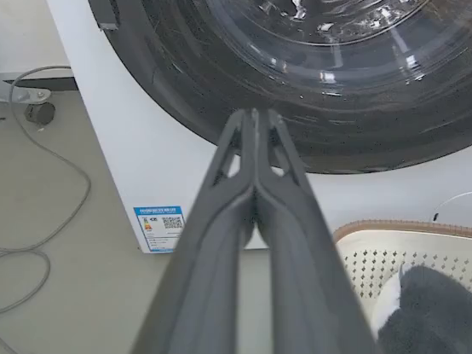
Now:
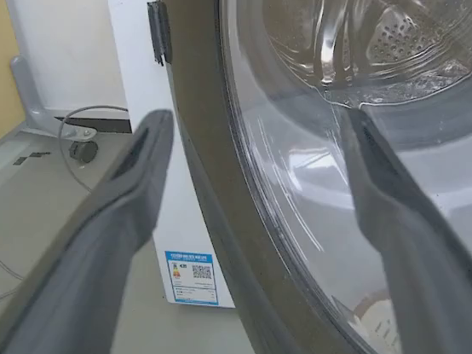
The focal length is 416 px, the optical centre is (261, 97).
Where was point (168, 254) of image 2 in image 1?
[137, 210]
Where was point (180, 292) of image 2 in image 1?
[153, 242]
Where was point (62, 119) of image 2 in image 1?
[12, 82]
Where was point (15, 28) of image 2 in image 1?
out of view
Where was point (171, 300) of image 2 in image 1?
[146, 251]
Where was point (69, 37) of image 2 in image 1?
out of view
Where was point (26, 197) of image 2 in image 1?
out of view
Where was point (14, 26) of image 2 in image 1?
out of view
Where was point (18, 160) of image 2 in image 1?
out of view
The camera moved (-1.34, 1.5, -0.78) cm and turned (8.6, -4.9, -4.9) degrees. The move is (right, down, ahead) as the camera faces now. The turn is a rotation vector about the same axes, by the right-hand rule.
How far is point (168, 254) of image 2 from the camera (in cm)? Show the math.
Match in image 1: (137, 210)
Lens distortion: small
Corrected for the turn = (137, 210) rotated by (-8.6, 4.9, 4.9) degrees = (157, 267)
Shift in y = 267 − 254 = 13 px
Pixels from centre = 267 − 97 = 170 px
Depth = (focal length × move down − pixels from centre × move ahead) / shift = (416 × 1.5 − 170 × (-0.78)) / 13 = (624 − (-132.6)) / 13 = 756.6 / 13 = 58.2 cm
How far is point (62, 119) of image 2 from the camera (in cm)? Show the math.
Match in image 1: (12, 82)
Lens distortion: small
Corrected for the turn = (12, 82) rotated by (-8.6, 4.9, 4.9) degrees = (57, 125)
Shift in y = 125 − 119 = 6 px, too small to triangulate
Depth by eye ≈ 113.3 cm
